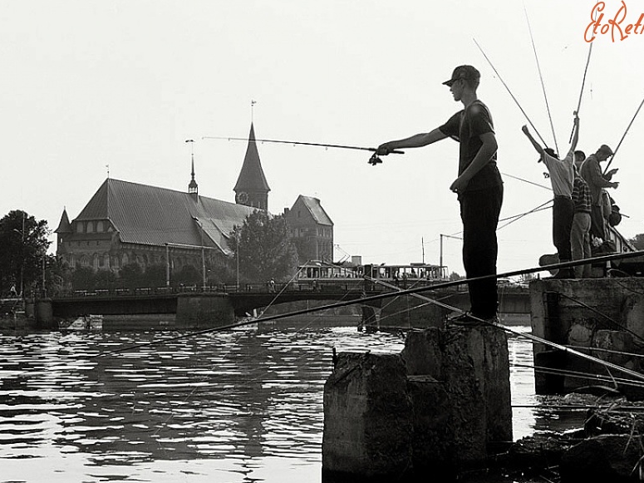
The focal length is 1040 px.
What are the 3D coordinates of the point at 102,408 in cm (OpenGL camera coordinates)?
(-222, -169, -1052)

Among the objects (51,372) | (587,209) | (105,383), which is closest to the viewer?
(587,209)

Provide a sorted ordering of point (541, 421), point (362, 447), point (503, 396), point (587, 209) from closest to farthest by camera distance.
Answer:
point (362, 447)
point (503, 396)
point (541, 421)
point (587, 209)

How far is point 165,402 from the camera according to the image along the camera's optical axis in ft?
36.4

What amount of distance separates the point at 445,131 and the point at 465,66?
0.44 metres

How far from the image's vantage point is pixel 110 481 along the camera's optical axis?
600 centimetres

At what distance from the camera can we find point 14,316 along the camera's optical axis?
76419 mm

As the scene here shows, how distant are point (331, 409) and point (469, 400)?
3.29 feet

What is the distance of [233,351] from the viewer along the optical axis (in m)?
27.5

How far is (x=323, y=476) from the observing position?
553cm

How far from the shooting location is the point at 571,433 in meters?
6.39

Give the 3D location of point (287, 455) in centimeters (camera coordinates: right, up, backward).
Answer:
(-23, -142, -692)

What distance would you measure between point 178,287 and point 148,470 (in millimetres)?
70515

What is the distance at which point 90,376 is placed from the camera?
16330 millimetres

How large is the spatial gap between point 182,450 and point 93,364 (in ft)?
45.2

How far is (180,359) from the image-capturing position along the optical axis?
22.3 meters

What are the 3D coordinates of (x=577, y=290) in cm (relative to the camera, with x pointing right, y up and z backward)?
(268, -52, -1097)

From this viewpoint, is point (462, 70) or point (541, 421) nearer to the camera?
point (462, 70)

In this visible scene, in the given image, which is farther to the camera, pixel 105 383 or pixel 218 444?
pixel 105 383

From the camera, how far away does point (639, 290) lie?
10.1m

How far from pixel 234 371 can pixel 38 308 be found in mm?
60771

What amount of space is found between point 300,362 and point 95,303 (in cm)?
5448

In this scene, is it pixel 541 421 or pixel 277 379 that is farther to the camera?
pixel 277 379
